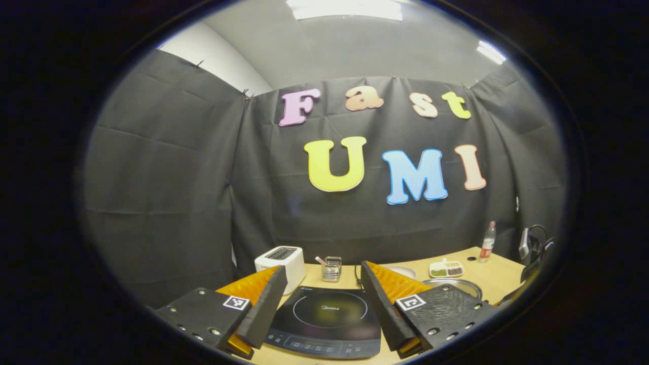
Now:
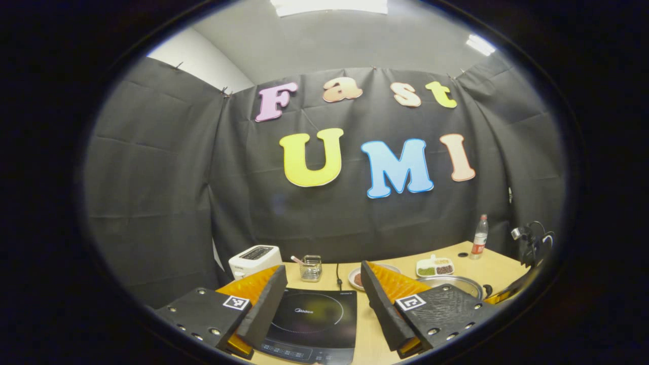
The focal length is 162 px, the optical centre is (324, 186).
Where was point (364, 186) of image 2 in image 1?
[384, 192]
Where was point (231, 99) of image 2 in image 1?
[253, 101]
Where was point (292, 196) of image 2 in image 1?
[315, 200]
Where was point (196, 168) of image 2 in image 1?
[219, 169]
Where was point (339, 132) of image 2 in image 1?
[363, 140]
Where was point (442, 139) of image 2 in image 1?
[457, 149]
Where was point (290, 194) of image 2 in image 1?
[313, 198]
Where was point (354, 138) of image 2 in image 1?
[375, 146]
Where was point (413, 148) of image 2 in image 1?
[430, 158]
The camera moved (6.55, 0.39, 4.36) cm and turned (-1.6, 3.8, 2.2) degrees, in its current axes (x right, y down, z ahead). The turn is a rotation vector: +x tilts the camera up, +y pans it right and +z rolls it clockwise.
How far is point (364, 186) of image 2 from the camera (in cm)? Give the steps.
Same point in image 1: (384, 192)
Lens distortion: small
Without the rotation = (384, 192) rotated by (1.6, -3.8, -2.2) degrees = (372, 185)
Parallax in x = 372 - 364 = 8 px, too small to triangulate
Estimated depth ≈ 79.6 cm
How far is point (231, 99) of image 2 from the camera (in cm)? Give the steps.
Same point in image 1: (253, 101)
Lens distortion: too large to triangulate
Estimated depth ≈ 101.5 cm
